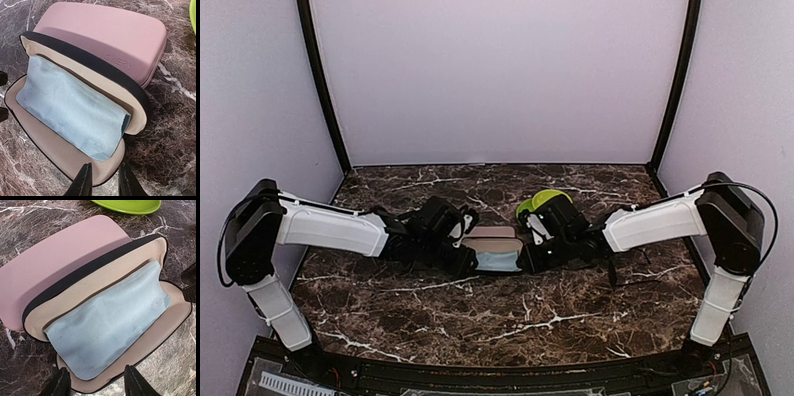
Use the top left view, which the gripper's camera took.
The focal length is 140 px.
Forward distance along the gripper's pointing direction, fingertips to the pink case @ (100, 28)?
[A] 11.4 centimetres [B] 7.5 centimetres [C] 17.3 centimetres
[B]
